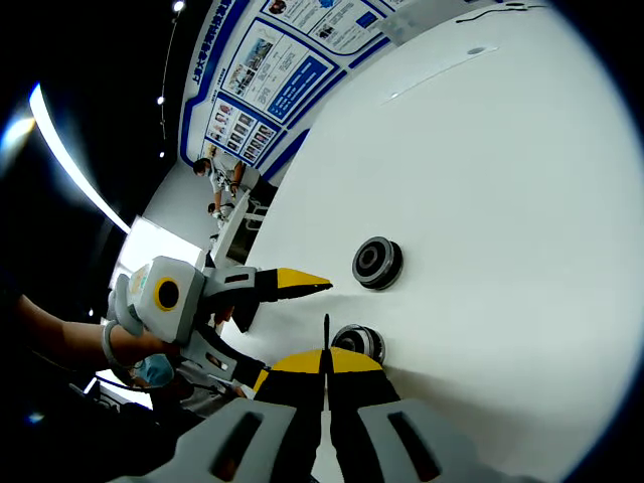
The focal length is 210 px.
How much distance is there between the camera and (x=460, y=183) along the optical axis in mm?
148

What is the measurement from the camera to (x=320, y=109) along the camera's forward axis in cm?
209.2

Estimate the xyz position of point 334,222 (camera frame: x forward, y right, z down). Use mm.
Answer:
(286, 11, -35)

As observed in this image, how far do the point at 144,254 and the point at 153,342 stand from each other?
437.3 centimetres

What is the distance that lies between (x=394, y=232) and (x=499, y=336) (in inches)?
5.09

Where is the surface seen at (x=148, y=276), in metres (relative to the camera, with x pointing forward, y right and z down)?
(0.125, -0.141, 0.022)

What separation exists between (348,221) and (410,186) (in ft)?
0.29

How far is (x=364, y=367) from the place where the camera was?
0.08 metres

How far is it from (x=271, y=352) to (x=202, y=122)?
357.4cm

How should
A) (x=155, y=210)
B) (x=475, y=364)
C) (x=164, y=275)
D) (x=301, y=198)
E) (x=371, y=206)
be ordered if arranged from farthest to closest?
1. (x=155, y=210)
2. (x=301, y=198)
3. (x=371, y=206)
4. (x=164, y=275)
5. (x=475, y=364)

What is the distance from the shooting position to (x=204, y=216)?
3.69 meters

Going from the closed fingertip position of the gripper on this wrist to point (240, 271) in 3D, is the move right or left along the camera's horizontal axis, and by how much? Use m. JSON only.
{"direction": "left", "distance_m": 0.086}

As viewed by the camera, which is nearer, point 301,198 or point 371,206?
point 371,206

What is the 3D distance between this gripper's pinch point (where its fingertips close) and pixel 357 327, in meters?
0.03

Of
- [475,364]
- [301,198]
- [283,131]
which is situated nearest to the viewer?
[475,364]

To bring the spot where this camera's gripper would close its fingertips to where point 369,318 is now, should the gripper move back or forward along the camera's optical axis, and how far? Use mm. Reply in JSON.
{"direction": "forward", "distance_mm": 42}

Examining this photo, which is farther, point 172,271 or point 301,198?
point 301,198

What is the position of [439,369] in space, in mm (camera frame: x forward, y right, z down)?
(102, 69, 74)

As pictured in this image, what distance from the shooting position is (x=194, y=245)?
3580 millimetres

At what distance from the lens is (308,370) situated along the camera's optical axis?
7.8 cm

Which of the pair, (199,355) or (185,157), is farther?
(185,157)

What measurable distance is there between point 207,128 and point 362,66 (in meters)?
2.48

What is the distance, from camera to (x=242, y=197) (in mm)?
2104

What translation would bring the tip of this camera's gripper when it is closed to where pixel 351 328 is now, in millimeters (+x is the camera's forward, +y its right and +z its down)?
(27, 15, -2)

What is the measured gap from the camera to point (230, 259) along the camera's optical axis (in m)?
2.73

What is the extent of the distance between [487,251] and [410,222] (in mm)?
79

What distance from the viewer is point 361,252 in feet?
0.61
